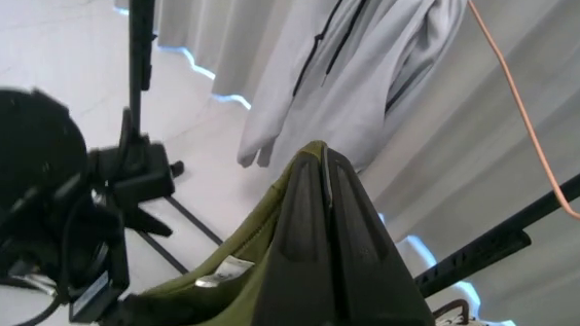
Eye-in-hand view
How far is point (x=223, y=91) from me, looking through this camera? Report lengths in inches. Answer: 58.6
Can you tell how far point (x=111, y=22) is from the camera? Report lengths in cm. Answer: 157.6
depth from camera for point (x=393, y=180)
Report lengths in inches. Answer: 45.4
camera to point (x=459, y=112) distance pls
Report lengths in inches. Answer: 37.6
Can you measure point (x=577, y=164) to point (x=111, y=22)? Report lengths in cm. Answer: 188.1
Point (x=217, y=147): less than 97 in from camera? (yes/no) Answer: Yes.
